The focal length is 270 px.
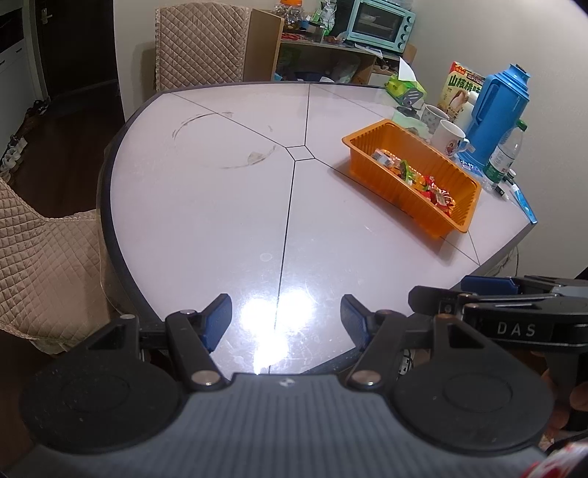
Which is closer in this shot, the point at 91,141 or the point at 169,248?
the point at 169,248

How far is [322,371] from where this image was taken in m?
0.29

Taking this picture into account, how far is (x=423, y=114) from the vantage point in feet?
2.42

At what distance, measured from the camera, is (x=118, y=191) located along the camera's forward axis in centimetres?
39.7

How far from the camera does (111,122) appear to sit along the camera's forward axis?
1.73 metres

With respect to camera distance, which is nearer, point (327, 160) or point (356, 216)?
point (356, 216)

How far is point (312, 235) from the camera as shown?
409 millimetres

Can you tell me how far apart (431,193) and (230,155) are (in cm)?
40.0

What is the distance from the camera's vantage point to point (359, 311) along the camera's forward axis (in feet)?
0.36

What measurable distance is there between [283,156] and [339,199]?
14.1cm

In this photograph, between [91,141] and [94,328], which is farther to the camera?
[91,141]

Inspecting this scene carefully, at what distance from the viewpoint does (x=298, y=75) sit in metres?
1.43

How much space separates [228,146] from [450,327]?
50.7 cm

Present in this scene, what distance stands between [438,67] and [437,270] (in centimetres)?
141.6

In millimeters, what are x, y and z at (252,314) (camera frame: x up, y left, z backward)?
(-99, 41, -319)

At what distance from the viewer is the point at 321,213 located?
440 mm

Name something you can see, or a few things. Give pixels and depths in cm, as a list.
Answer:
- worktop (206, 206): 40.8 cm
- orange tray (382, 167): 43.6 cm
- snacks (415, 177): 54.3 cm

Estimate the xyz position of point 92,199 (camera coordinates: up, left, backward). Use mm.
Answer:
(188, 1108, -1274)
